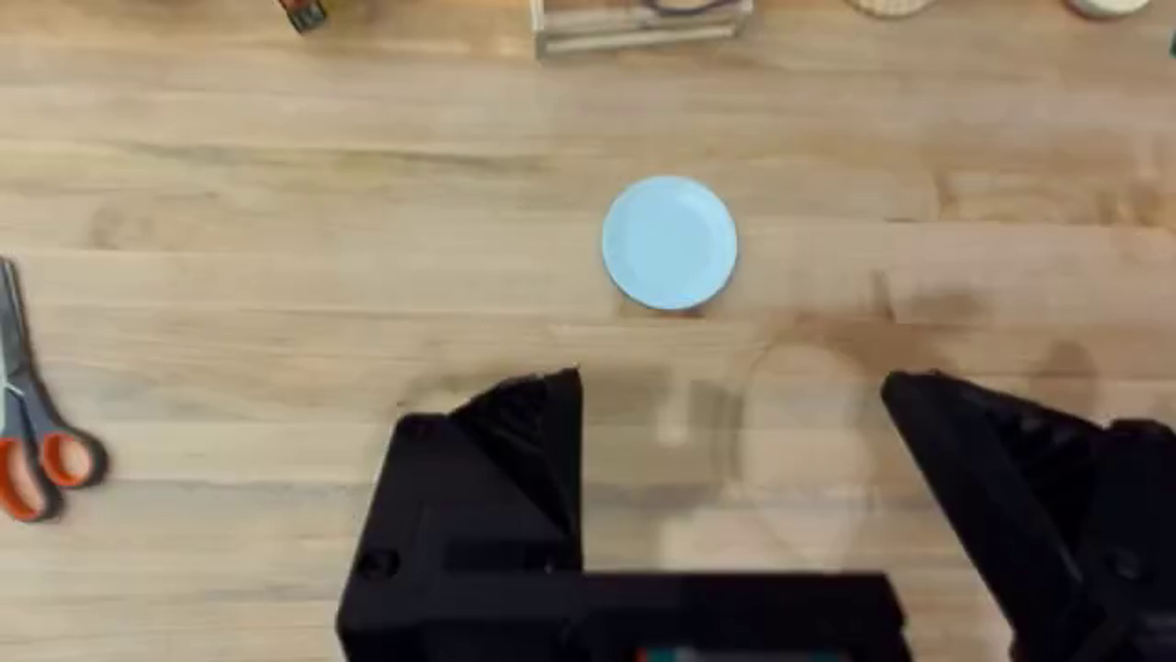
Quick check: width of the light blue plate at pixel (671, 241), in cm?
11.2cm wide.

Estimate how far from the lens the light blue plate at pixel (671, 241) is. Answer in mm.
Roughly 567mm from the viewpoint.

